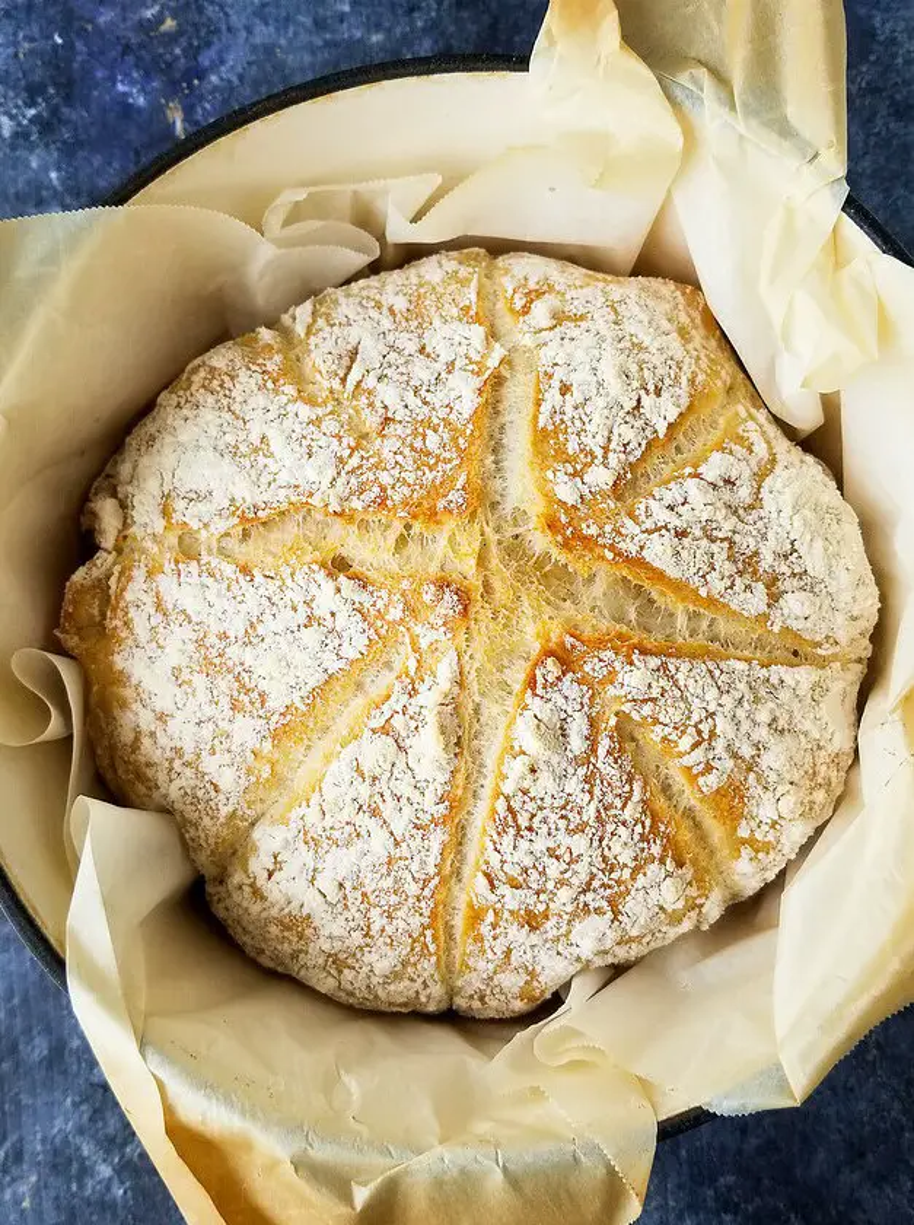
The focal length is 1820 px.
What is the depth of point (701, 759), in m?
0.47
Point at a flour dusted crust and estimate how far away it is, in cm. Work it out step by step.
Location: (474, 630)
Edge pixels: (66, 642), (870, 619)
Apparent span = √((870 − 66)² + (642 − 619)²) = 804 px
Real span ≈ 21.0 cm
Depth = focal length × real span / apparent span = 1820 × 21.0 / 804 = 47.5 cm
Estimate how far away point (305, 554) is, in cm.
47.3
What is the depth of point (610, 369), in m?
0.48
